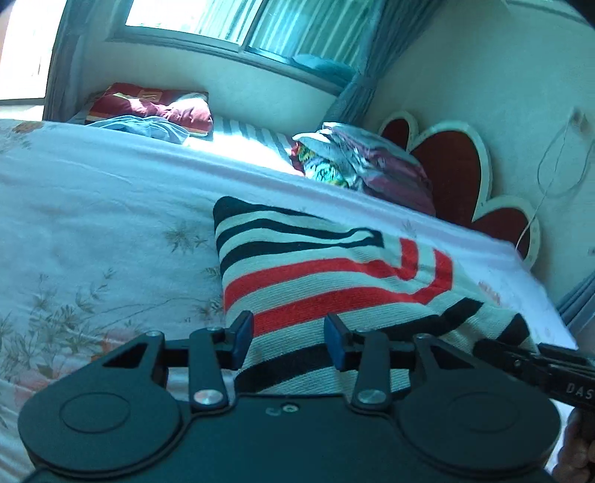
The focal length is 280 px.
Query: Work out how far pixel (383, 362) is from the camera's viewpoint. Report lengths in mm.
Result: 78 mm
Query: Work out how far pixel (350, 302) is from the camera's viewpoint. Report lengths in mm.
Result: 173 mm
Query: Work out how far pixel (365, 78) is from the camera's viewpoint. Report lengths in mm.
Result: 1536 mm
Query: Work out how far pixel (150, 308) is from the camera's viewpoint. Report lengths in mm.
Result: 198 mm
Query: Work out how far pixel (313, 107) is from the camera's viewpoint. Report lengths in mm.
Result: 1720 mm
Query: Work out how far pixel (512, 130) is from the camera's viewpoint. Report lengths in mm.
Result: 996 mm
